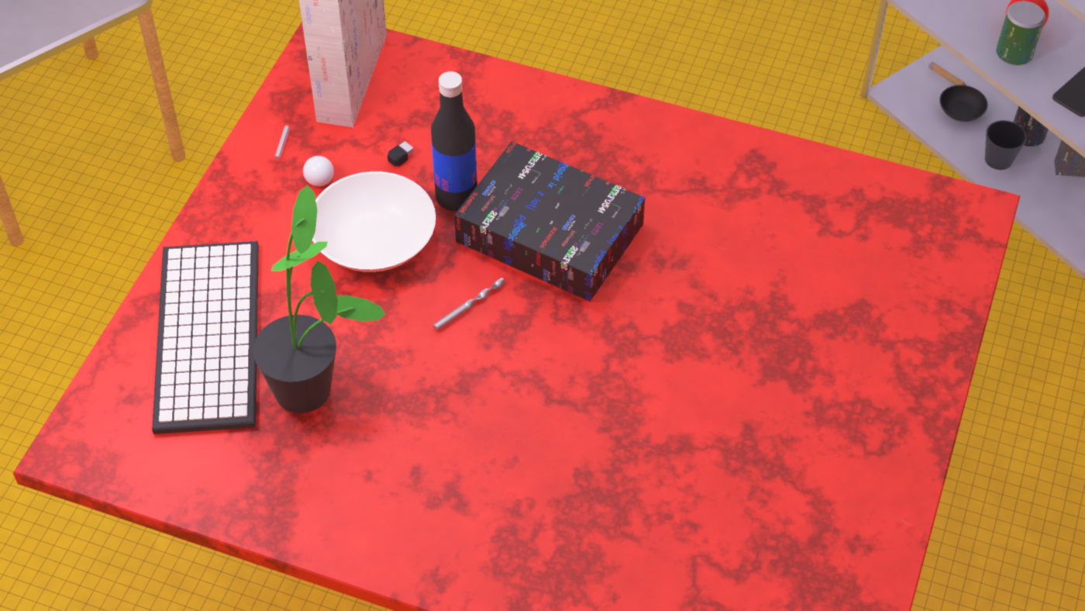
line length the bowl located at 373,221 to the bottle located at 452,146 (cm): 18
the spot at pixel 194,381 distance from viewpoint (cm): 228
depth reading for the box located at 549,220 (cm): 239
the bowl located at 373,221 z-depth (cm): 246
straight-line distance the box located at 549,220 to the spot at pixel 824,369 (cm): 42
